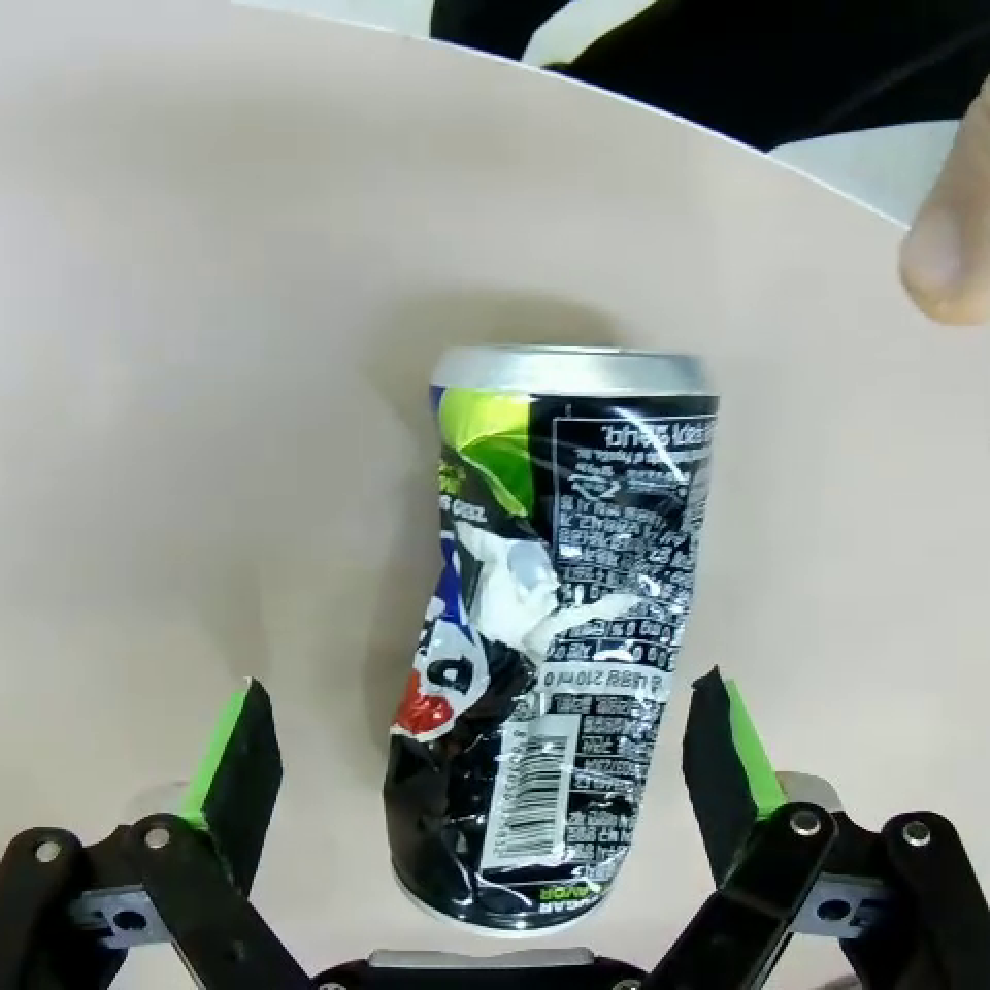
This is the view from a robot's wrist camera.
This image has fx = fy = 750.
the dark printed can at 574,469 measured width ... 46 mm.
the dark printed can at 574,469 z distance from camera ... 112 mm.
